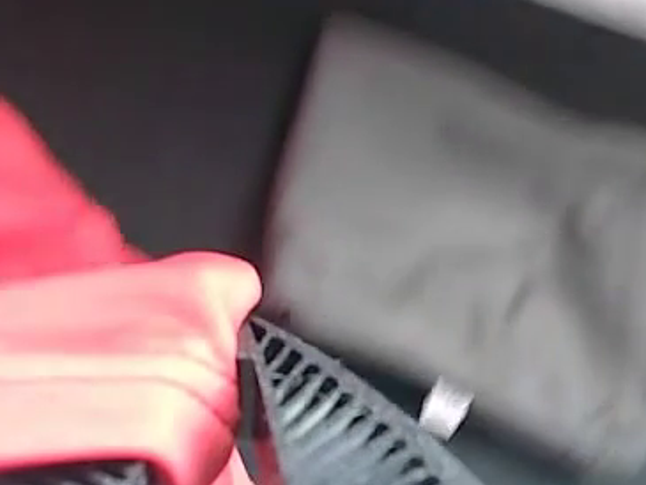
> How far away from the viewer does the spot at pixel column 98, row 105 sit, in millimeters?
324
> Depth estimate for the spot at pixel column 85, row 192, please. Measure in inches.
12.1
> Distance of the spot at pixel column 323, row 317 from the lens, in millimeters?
286
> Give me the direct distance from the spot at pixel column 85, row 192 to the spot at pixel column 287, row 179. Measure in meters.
0.080
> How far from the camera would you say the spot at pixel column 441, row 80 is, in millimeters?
385
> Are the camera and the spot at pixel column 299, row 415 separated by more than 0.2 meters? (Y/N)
N.
